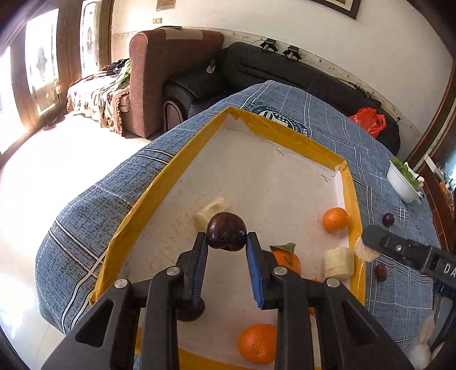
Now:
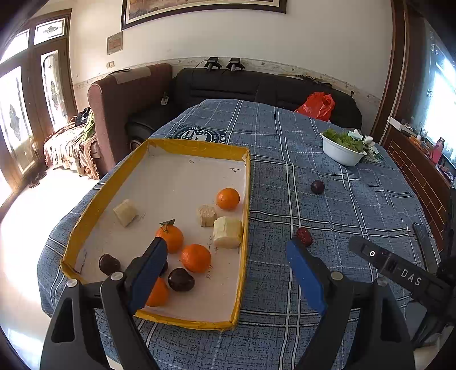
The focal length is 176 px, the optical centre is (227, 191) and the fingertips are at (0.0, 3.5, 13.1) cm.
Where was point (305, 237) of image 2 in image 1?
[383, 273]
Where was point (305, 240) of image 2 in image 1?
[383, 277]
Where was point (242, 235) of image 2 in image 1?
[356, 272]
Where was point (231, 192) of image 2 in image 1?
[343, 214]
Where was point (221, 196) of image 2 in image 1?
[331, 216]
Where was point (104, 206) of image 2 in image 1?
[166, 192]
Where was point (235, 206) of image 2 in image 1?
[340, 230]
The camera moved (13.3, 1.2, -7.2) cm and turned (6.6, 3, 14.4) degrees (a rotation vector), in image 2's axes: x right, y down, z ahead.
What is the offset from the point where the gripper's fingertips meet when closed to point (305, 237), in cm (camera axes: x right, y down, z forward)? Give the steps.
Same point in image 1: (383, 273)
Lens distortion: too large to triangulate
Depth ≈ 22.9 cm
Right of the camera ≈ 11.3 cm
Down from the camera ≈ 6.7 cm
Offset = (right, down, depth) − fingertips = (11.3, 6.7, 22.9) − (0.0, 3.5, 13.1) = (11.3, 3.2, 9.8) cm
Between the fingers? no
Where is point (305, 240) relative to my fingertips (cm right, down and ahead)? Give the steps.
Same point in image 1: (383, 277)
Lens distortion: too large to triangulate
Depth ≈ 22.7 cm
Right of the camera ≈ 11.3 cm
Down from the camera ≈ 7.0 cm
Offset = (right, down, depth) − fingertips = (11.3, 7.0, 22.7) − (0.0, 3.5, 13.1) = (11.3, 3.5, 9.6) cm
Between the fingers? no
